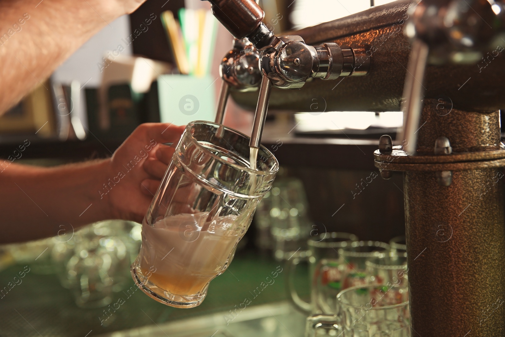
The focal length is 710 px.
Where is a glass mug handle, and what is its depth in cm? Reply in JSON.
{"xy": [291, 285], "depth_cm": 92.5}
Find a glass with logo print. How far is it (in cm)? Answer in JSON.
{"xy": [199, 213], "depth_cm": 58.1}
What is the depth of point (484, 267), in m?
0.555
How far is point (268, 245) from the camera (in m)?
1.265
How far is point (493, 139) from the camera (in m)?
0.562
